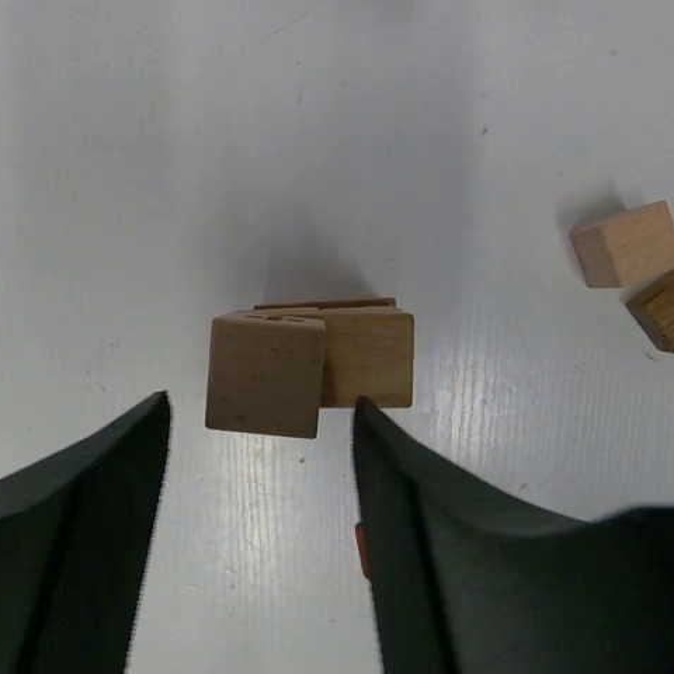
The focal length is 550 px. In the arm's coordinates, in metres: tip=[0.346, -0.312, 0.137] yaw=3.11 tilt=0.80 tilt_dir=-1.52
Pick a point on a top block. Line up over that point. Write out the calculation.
Top block: pixel (267, 371)
Where the gripper would land: (258, 405)
Error right in the image ≈ 0.004 m
Error up in the image ≈ 0.010 m
Image right, in the arm's axes = (cos(yaw), sin(yaw)) = (cos(3.11), sin(3.11)) = (-1.000, 0.032)
Image up, in the arm's axes = (-sin(yaw), cos(yaw)) = (-0.032, -1.000)
Move = error right · image right + error up · image up = 0.004 · (-1.000, 0.032) + 0.010 · (-0.032, -1.000) = (-0.004, -0.010) m
New position = tip + move = (0.346, -0.312) + (-0.004, -0.010) = (0.342, -0.322) m
Length of the move = √((-0.004)² + (-0.010)²) = 0.011 m
Lined up before the move (within 0.02 m)? 0.011 < 0.02, so yes
